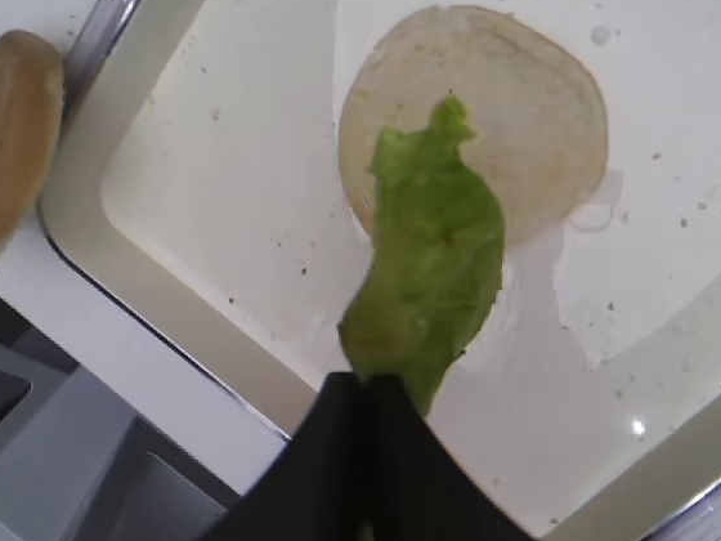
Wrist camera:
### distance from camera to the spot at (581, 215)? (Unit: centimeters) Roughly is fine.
22 cm

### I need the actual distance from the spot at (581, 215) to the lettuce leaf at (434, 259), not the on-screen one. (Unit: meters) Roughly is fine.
0.11 m

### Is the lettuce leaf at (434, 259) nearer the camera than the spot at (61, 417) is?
yes

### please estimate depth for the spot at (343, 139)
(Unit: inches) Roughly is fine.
9 in

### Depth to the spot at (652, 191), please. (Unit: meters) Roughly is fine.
0.21 m

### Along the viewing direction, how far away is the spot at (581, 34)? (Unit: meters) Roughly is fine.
0.20 m

